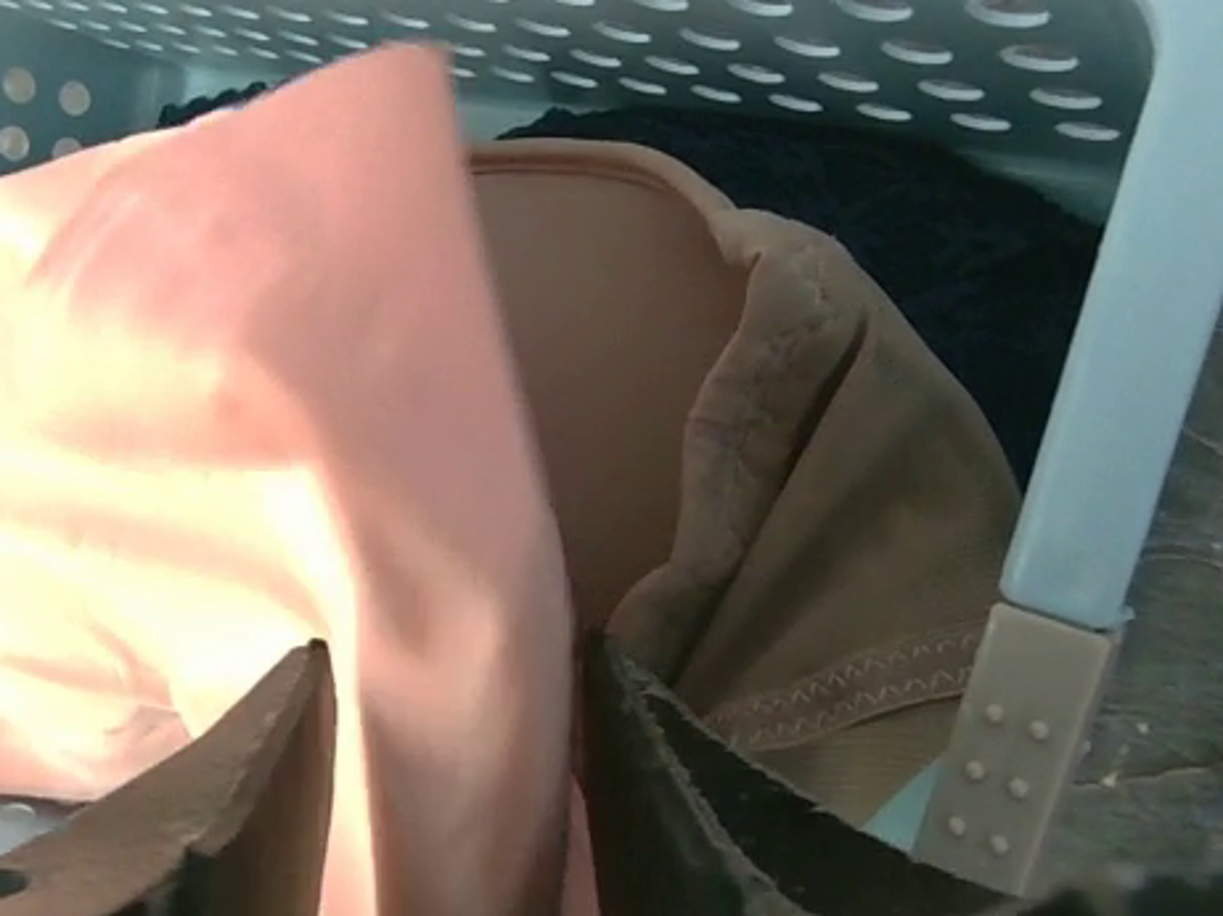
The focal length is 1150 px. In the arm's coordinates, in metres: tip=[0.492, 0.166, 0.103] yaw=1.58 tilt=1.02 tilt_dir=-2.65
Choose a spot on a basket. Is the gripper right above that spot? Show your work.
Basket: pixel (1049, 33)
Spot straight below the gripper: (458, 667)
Offset right in the image ≈ 0.066 m
Offset up in the image ≈ 0.072 m
Image right, in the arm's axes = (cos(yaw), sin(yaw)) = (cos(1.58), sin(1.58)) = (-0.009, 1.000)
Image up, in the arm's axes = (-sin(yaw), cos(yaw)) = (-1.000, -0.009)
Move = offset right · image right + offset up · image up = 0.066 · (-0.009, 1.000) + 0.072 · (-1.000, -0.009) = (-0.073, 0.065) m
Goal = tip + move = (0.492, 0.166) + (-0.073, 0.065) = (0.419, 0.231) m
Length of the move = √((-0.073)² + 0.065²) = 0.098 m
Lined up (within 0.02 m)? 0.098 ≥ 0.02, so no
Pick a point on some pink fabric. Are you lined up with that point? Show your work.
Pink fabric: pixel (136, 496)
Spot straight below the gripper: (458, 667)
Offset right in the image ≈ -0.070 m
Offset up in the image ≈ 0.023 m
Image right, in the arm's axes = (cos(yaw), sin(yaw)) = (cos(1.58), sin(1.58)) = (-0.009, 1.000)
Image up, in the arm's axes = (-sin(yaw), cos(yaw)) = (-1.000, -0.009)
Move = offset right · image right + offset up · image up = -0.070 · (-0.009, 1.000) + 0.023 · (-1.000, -0.009) = (-0.022, -0.070) m
Goal = tip + move = (0.492, 0.166) + (-0.022, -0.070) = (0.470, 0.096) m
Length of the move = √((-0.022)² + (-0.070)²) = 0.073 m
Lined up (within 0.02 m)? 0.073 ≥ 0.02, so no
